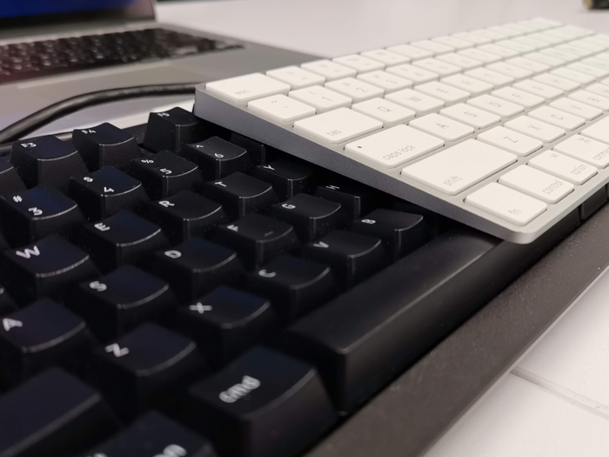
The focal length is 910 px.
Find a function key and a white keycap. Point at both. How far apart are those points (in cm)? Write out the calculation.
Function key: at (105, 146), depth ~ 22.4 cm
White keycap: at (458, 166), depth ~ 21.6 cm
Difference in the image plane ~ 8.5 cm
Depth difference = 22.4 - 21.6 = 0.8 cm
Total distance = sqrt(difference in the image plane**2 + depth difference**2) = sqrt(8.5**2 + 0.8**2) = 8.5 cm
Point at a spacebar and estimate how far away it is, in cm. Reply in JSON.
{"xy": [394, 317], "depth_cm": 17.3}
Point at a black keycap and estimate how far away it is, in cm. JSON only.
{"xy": [143, 366], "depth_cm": 15.7}
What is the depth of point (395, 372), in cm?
17.3
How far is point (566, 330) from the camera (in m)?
0.21
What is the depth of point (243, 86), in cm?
24.7
